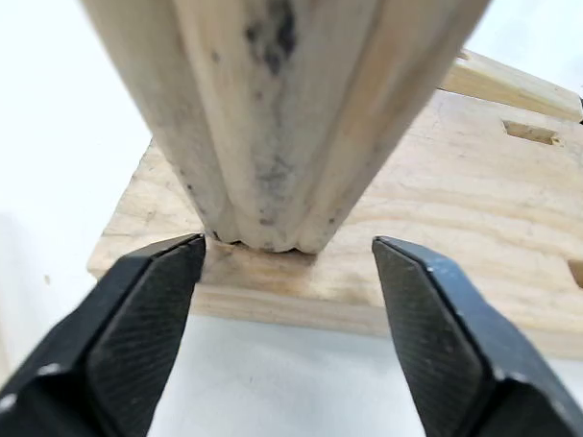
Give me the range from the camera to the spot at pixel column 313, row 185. 63 millimeters.
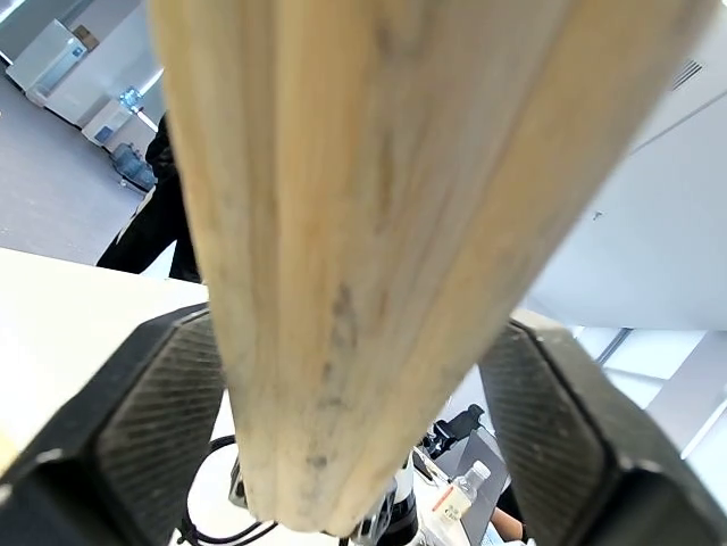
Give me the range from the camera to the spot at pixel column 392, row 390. 69 millimeters.
